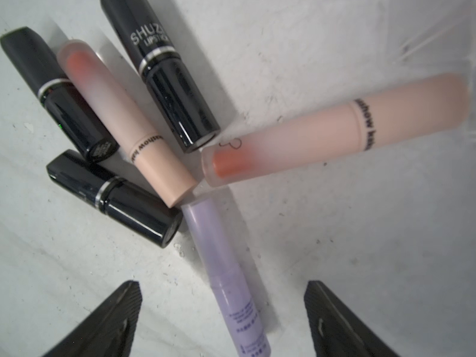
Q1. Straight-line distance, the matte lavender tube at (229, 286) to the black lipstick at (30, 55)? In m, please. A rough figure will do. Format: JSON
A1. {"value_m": 0.15}

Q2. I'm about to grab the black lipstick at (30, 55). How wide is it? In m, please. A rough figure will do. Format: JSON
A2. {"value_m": 0.02}

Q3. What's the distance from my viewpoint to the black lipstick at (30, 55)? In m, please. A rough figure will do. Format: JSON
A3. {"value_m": 0.10}

